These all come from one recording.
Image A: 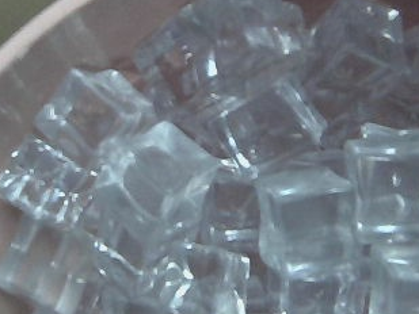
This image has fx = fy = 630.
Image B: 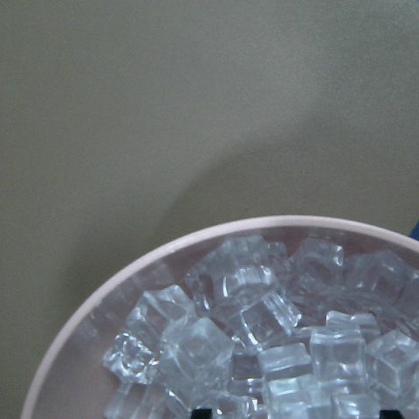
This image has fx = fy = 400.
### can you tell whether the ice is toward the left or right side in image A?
right

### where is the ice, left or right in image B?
right

